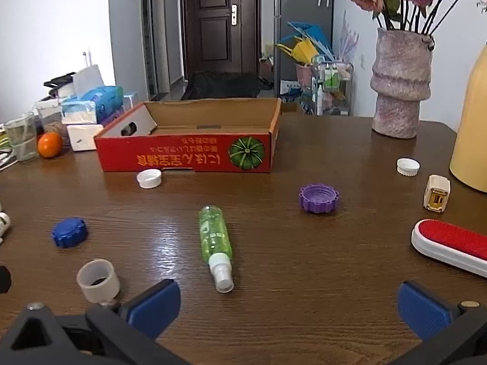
### I want to know how far the red cardboard box located at (200, 138) is from the purple lid located at (317, 198). Round it.
0.22 meters

### Estimate depth: the red-and-white brush located at (465, 249). Round it.
0.35 meters

### How far is the fuzzy pink vase located at (402, 65) to the red-and-white brush located at (465, 249)? Round it.
0.43 meters

### Which is further into the scene, the fuzzy pink vase located at (402, 65) or the red cardboard box located at (200, 138)?
The fuzzy pink vase

### Set the gripper width for the purple lid located at (317, 198): how wide is it? Round it.
0.05 meters

